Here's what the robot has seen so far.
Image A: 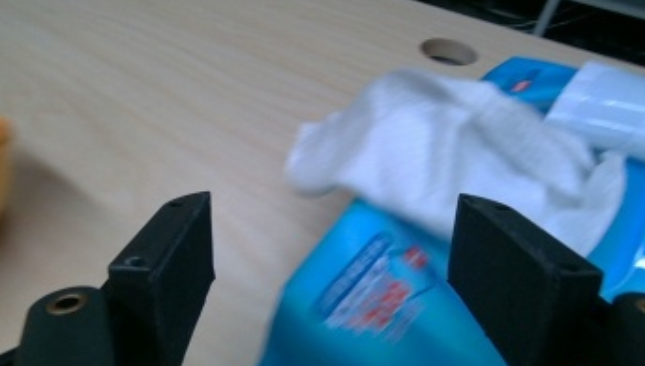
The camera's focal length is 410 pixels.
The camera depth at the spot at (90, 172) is 22.9 cm.
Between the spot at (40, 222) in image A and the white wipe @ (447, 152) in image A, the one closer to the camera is the white wipe @ (447, 152) in image A.
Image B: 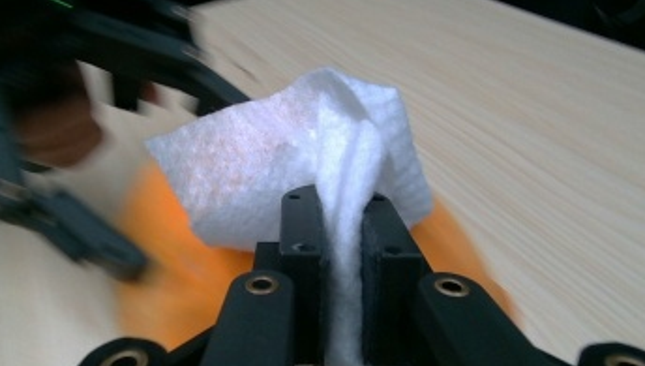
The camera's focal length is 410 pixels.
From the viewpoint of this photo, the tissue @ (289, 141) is 11.3 cm away.
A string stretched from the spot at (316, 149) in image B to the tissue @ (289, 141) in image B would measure 0.8 cm.
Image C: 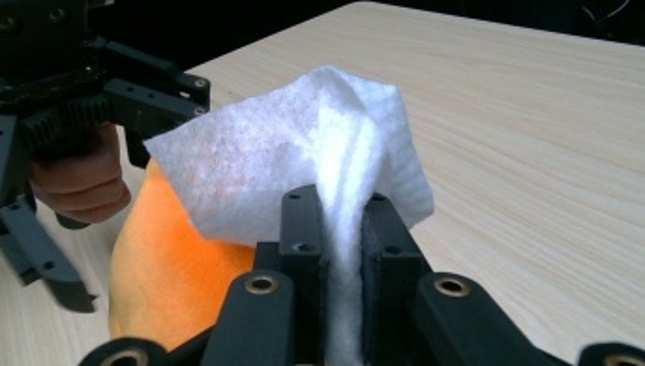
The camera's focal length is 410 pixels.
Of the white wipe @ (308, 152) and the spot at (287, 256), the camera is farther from the white wipe @ (308, 152).
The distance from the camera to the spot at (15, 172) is 14.9 cm.
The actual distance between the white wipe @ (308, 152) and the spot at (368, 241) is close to 3.1 cm.
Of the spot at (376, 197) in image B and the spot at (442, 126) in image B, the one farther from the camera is the spot at (442, 126) in image B.
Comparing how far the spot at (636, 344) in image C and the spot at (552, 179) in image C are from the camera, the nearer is the spot at (636, 344) in image C.
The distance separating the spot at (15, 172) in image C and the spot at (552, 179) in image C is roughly 30.9 cm.
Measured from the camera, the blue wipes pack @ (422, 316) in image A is 11.7 cm away.
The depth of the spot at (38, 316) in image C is 24.6 cm.
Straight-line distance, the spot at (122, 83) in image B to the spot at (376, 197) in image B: 14.3 cm.
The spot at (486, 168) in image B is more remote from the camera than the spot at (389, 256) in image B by 22.2 cm.
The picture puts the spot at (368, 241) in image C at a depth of 8.4 cm.
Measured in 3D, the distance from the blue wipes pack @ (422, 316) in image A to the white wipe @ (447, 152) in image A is 5.7 cm.
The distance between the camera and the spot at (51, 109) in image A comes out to 26.6 cm.
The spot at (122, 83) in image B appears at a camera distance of 18.2 cm.
